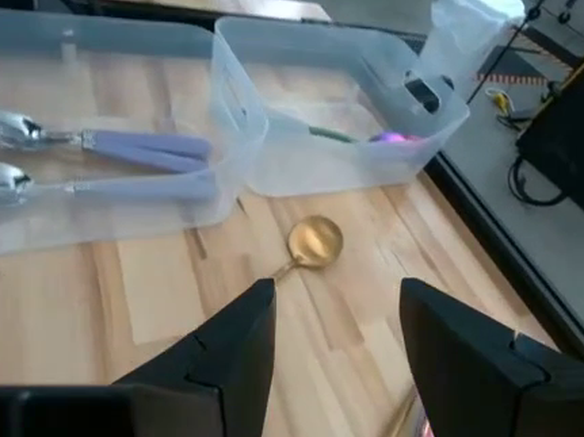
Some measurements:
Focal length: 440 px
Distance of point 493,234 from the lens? 37.5 cm
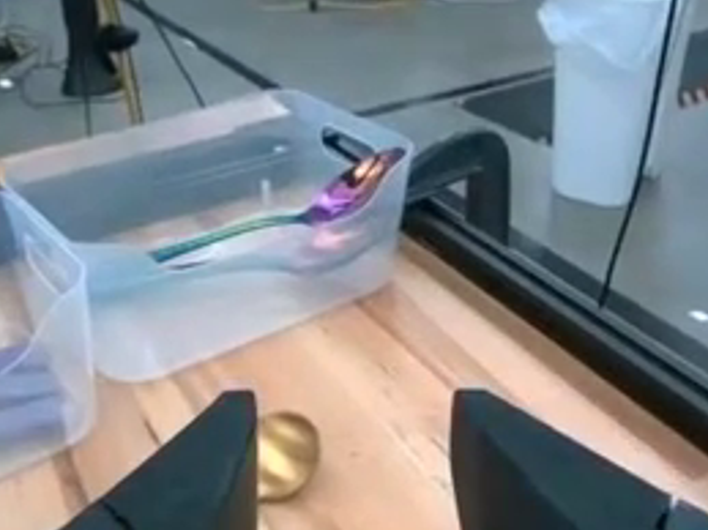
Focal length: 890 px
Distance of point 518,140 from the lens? 274.3 cm
